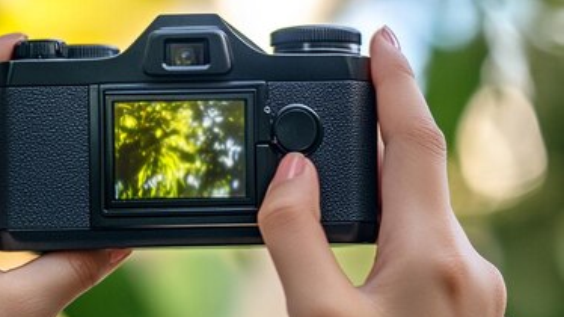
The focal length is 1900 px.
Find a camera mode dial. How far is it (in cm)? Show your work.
Pixel: (315, 40)
Edge pixels: (270, 40), (361, 40)
Apparent size = 361 − 270 = 91 px
Real size ≈ 3.1 cm
Distance from the camera = focal length × real size / apparent size = 1900 × 3.1 / 91 = 64.7 cm
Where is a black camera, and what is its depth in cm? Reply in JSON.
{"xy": [175, 136], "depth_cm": 63.2}
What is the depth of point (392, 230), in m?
0.582
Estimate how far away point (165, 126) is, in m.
0.634
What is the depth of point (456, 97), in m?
0.835
